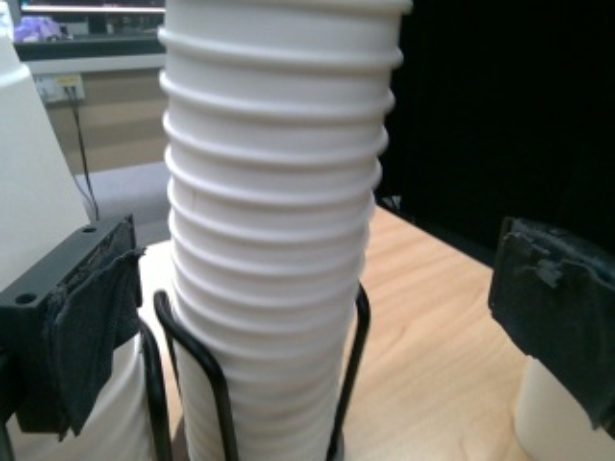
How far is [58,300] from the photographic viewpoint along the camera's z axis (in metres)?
0.07

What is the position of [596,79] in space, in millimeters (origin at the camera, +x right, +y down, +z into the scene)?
(600, -315, 918)

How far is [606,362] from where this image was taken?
2.90 inches

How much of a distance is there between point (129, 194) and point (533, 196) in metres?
1.77

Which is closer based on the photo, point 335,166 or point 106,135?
point 335,166

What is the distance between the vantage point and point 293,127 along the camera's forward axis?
5.02 inches

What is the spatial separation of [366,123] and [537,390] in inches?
8.66

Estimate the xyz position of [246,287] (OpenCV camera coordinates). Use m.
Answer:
(-0.023, 0.021, 0.154)

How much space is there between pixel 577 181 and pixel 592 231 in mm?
119

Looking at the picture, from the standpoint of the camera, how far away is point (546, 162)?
41.24 inches

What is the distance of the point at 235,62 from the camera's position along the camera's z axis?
0.389ft

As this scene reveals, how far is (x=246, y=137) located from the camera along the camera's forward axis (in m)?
0.13

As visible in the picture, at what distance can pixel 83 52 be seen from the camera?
970 mm

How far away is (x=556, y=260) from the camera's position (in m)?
0.08

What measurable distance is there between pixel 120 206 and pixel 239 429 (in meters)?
1.97

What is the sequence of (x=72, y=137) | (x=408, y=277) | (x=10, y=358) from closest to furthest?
(x=10, y=358) < (x=408, y=277) < (x=72, y=137)

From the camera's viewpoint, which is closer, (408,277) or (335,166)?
(335,166)

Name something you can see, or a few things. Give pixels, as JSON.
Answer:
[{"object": "black wire holder", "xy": [221, 392]}]
